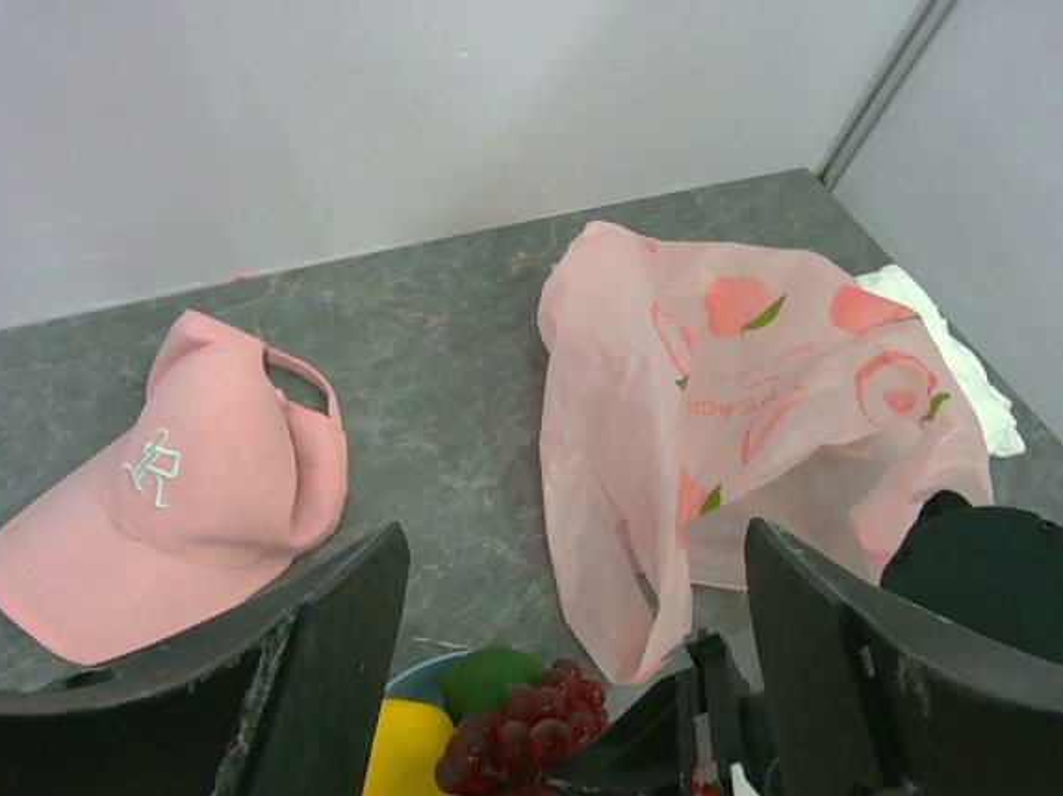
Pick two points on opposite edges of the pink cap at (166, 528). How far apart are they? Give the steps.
Actual size ≈ 27.6 cm
Edges: (60, 653), (307, 364)
Apparent size = √((307 − 60)² + (653 − 364)²) = 380 px
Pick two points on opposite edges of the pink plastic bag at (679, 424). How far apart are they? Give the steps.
Actual size ≈ 32.3 cm
Edges: (545, 482), (920, 322)
Apparent size = √((920 − 545)² + (482 − 322)²) = 408 px
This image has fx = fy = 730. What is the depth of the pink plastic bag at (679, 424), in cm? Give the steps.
Distance from the camera = focal length × actual size / apparent size = 730 × 32.3 / 408 = 57.8 cm
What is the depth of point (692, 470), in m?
0.585
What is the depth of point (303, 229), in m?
0.656
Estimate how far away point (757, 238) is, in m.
0.893
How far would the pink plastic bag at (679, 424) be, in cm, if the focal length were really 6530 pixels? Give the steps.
Distance from the camera = focal length × actual size / apparent size = 6530 × 32.3 / 408 = 517.0 cm
